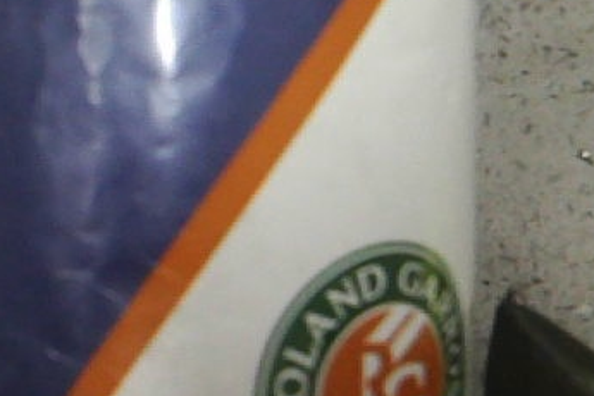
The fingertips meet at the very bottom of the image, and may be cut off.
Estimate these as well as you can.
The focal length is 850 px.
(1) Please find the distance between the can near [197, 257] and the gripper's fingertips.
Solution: Distance is 0.046 metres.
